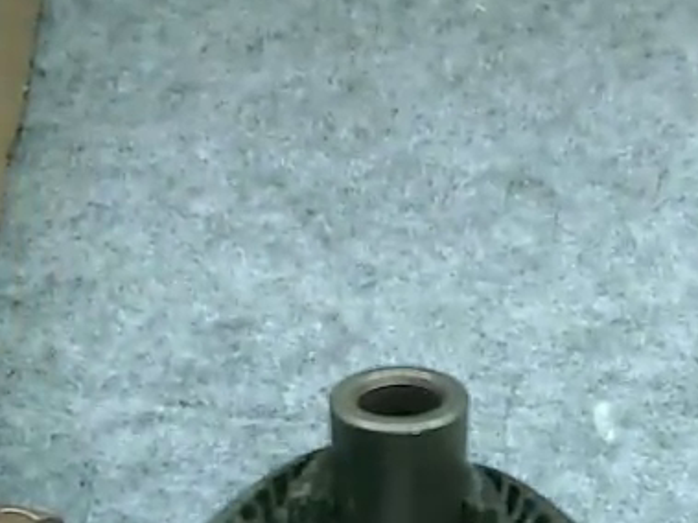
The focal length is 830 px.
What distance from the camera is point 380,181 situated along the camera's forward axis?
0.709 feet

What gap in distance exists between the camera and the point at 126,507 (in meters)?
0.189

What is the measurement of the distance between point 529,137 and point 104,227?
11.1cm

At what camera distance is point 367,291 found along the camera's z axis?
0.204 meters

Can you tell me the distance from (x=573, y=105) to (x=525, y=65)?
0.059 ft

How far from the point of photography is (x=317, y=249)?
21.0cm

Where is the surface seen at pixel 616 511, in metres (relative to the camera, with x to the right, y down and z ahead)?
(0.058, 0.055, 0.175)

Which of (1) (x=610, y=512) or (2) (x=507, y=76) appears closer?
(1) (x=610, y=512)

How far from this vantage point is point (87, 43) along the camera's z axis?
245 mm

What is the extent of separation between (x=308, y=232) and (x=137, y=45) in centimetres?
7.7

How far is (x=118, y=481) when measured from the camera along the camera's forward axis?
192mm

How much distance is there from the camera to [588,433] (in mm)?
182

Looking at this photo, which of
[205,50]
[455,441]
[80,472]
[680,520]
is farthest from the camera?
[205,50]

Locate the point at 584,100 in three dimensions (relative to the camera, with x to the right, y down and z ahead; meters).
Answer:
(0.063, -0.043, 0.219)

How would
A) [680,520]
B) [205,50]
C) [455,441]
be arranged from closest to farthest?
[455,441], [680,520], [205,50]

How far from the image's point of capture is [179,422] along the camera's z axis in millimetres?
196

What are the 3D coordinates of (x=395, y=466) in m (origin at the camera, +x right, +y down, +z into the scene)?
(0.006, 0.026, 0.104)

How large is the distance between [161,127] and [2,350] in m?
0.069

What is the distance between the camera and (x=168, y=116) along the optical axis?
23.2 cm

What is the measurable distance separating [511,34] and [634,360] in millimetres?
98

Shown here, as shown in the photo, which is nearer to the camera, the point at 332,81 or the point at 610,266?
the point at 610,266

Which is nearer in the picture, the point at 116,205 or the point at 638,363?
the point at 638,363
